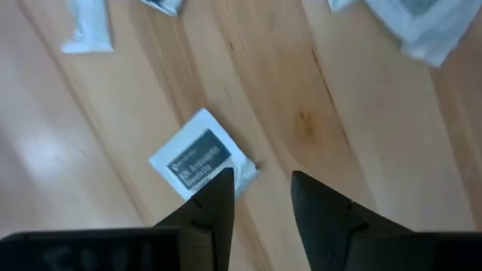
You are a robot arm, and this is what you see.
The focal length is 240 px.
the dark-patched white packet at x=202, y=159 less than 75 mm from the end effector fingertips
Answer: Yep
